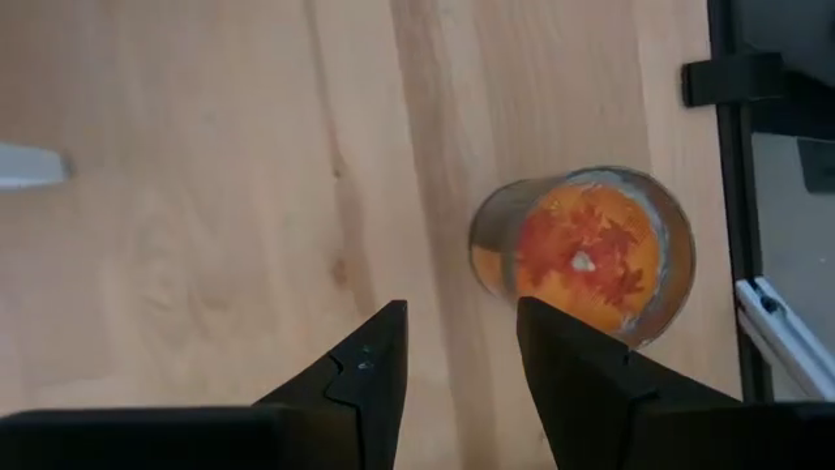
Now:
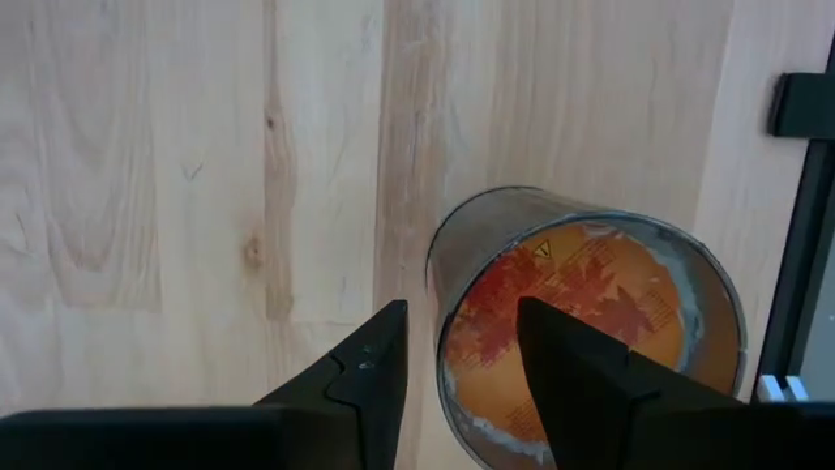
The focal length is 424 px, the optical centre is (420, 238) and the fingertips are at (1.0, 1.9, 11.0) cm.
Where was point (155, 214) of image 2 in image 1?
[264, 258]
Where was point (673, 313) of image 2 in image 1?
[648, 228]
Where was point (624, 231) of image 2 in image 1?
[601, 182]
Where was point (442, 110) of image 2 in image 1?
[457, 139]
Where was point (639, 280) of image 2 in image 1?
[620, 211]
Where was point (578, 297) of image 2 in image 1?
[585, 230]
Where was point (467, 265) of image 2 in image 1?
[505, 236]
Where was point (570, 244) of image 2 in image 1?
[571, 198]
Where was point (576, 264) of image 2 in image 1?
[577, 209]
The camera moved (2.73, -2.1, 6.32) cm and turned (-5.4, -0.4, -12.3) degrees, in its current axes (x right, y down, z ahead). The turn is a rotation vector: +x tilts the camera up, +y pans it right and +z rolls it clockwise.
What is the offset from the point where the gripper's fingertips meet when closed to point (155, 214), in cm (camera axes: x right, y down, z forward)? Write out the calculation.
Same point in image 1: (264, 258)
Lens distortion: small
Without the rotation = (264, 258) rotated by (5.4, 0.4, 12.3) degrees = (270, 185)
Shift in x = 270 - 155 = 115 px
Pixels from centre = 270 - 420 = -150 px
Depth = (focal length × move right - pixels from centre × move ahead) / shift = (424 × 2.73 - (-150) × 6.32) / 115 = (1157.52 - (-948)) / 115 = 2105.52 / 115 = 18.3 cm
Right of the camera ≈ -11.6 cm
Down from the camera ≈ -1.0 cm
Offset = (right, down, depth) - fingertips = (-11.6, -1.0, 18.3) - (1.0, 1.9, 11.0) = (-12.6, -2.9, 7.3) cm
Would closing now pinch that exact spot? no
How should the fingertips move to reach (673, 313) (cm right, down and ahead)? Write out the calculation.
Same point in image 1: (648, 228)
Lens distortion: small
Without the rotation = (648, 228) rotated by (5.4, 0.4, 12.3) degrees = (653, 238)
Shift in y = 238 - 313 = -75 px
Pixels from centre = 238 - 238 = 0 px
Depth = (focal length × move down - pixels from centre × move ahead) / shift = (424 × (-2.1) - 0 × 6.32) / (-75) = (-890.4 - 0) / (-75) = -890.4 / (-75) = 11.9 cm
Right of the camera = (x - centre x) × depth / focal length = (673 - 420) × 11.9 / 424 = 7.1 cm
Down from the camera = (y - centre y) × depth / focal length = (313 - 238) × 11.9 / 424 = 2.1 cm
Offset = (right, down, depth) - fingertips = (7.1, 2.1, 11.9) - (1.0, 1.9, 11.0) = (6.1, 0.2, 0.9) cm
Would closing now pinch that exact spot? no
